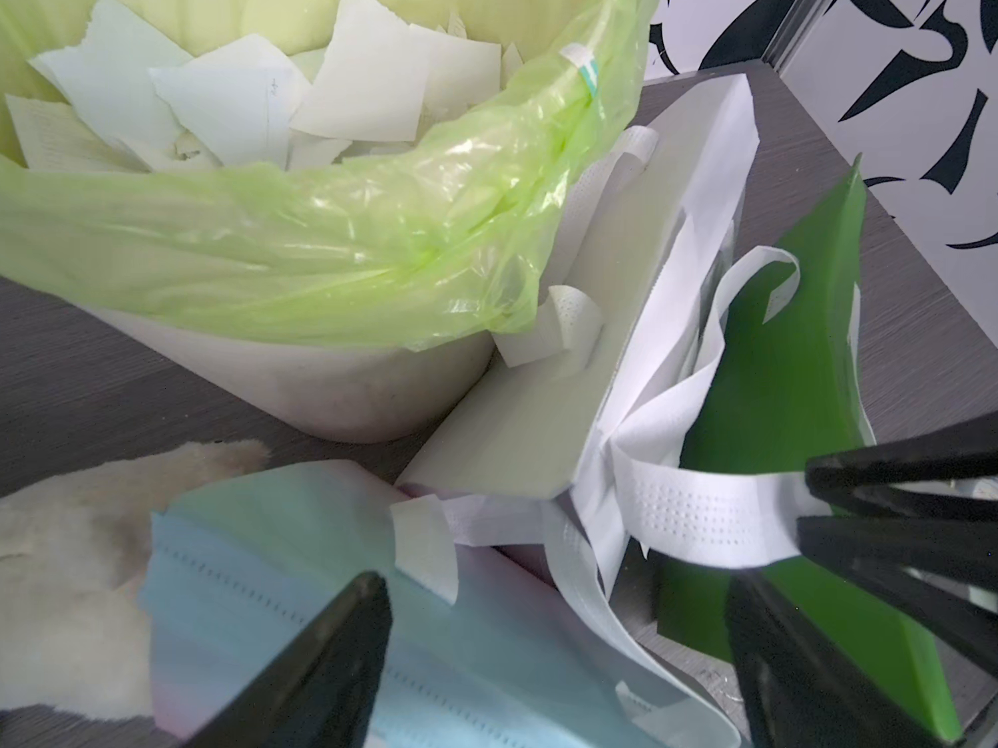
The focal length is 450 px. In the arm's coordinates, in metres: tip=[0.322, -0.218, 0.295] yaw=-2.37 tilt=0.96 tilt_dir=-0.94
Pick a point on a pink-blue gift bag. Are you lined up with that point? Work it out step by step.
Pink-blue gift bag: at (285, 581)
Where the gripper would land, going straight down: (504, 595)
Offset right in the image ≈ -0.065 m
Offset up in the image ≈ 0.003 m
Image right, in the arm's axes = (cos(yaw), sin(yaw)) = (cos(-2.37), sin(-2.37)) = (-0.717, -0.697)
Image up, in the arm's axes = (-sin(yaw), cos(yaw)) = (0.697, -0.717)
Move = offset right × image right + offset up × image up = -0.065 × (-0.717, -0.697) + 0.003 × (0.697, -0.717) = (0.049, 0.043) m
Target = tip + move = (0.322, -0.218) + (0.049, 0.043) = (0.371, -0.175) m
Length of the move = √(0.049² + 0.043²) = 0.065 m
Lined up (within 0.02 m)? 0.065 ≥ 0.02, so no
